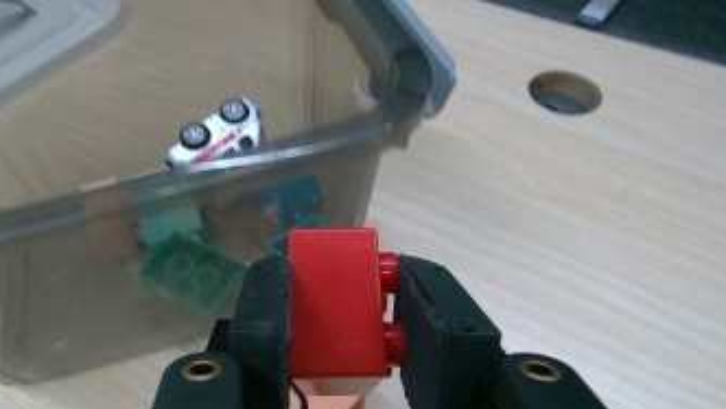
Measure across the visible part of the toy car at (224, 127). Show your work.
Real size: about 4.8 cm
Edge pixels: (179, 140), (261, 118)
Apparent size = sqrt((261 - 179)^2 + (140 - 118)^2) = 85 px
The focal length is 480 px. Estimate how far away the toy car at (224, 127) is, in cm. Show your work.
Depth = focal length * real size / apparent size = 480 * 4.8 / 85 = 27.1 cm
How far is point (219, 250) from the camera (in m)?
0.180
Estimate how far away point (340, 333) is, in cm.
9.1
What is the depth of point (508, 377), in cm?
6.7
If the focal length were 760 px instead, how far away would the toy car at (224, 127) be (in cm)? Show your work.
Depth = focal length * real size / apparent size = 760 * 4.8 / 85 = 42.9 cm
